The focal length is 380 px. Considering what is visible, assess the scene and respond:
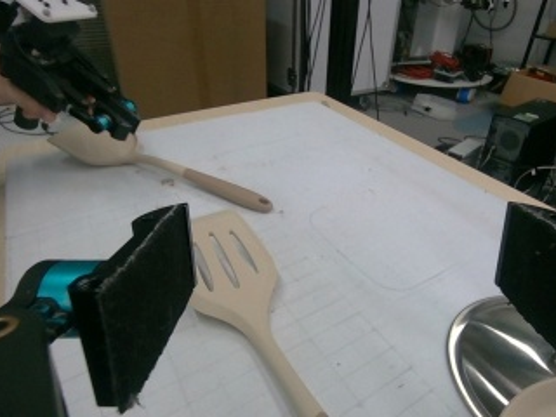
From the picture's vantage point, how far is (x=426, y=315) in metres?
0.301

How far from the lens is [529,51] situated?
2.605 meters

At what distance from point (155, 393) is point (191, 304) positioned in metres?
0.063

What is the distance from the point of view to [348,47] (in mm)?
1427

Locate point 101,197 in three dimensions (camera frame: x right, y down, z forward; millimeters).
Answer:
(-205, -13, 456)

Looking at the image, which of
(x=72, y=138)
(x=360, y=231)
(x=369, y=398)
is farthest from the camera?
(x=72, y=138)

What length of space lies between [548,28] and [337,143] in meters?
2.836

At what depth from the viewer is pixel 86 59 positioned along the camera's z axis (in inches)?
16.93

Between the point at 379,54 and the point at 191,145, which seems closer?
the point at 191,145

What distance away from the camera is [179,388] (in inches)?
10.13

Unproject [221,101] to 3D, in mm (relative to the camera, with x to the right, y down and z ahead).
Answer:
(-294, -565, 2020)

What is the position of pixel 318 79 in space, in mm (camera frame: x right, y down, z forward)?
(186, -582, 1685)

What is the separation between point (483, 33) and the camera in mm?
2945

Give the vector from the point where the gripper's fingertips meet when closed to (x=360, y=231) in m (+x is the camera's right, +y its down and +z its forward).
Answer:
(0.070, 0.018, 0.282)

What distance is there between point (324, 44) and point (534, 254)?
160.8cm

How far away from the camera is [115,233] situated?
1.310 feet

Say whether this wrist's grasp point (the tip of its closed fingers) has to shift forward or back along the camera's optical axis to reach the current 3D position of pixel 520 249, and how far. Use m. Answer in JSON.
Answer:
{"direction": "back", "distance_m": 0.027}

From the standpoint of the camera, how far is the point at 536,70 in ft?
7.700

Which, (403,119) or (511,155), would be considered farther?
(403,119)

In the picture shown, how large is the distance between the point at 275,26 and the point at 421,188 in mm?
2058

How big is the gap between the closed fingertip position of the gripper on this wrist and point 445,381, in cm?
20.7

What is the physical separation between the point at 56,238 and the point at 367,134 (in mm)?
450

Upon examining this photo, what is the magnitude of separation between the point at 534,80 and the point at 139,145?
244.3cm

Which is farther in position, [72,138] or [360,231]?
[72,138]

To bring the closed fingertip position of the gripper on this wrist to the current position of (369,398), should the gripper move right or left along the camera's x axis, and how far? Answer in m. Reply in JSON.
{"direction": "right", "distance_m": 0.043}

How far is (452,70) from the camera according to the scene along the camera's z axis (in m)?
2.632

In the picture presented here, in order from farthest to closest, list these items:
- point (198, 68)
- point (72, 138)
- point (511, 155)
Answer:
point (198, 68) → point (511, 155) → point (72, 138)
